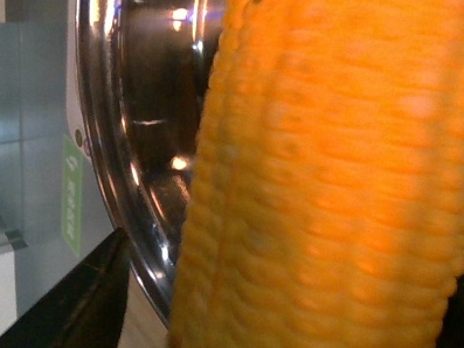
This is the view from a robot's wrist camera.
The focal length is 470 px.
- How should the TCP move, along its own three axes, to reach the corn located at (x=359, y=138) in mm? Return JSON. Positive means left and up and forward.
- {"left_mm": -11, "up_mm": 37, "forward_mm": -17}
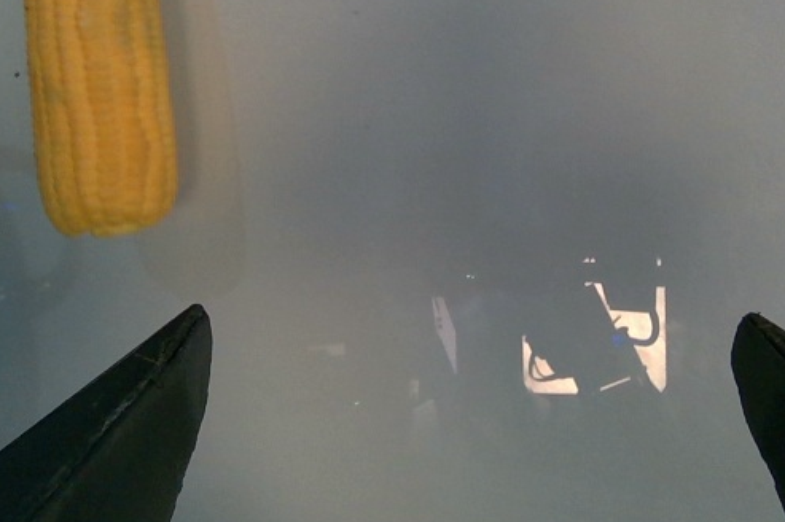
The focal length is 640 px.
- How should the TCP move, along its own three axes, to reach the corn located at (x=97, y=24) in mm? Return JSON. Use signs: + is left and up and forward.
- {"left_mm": 124, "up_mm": 8, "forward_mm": 150}
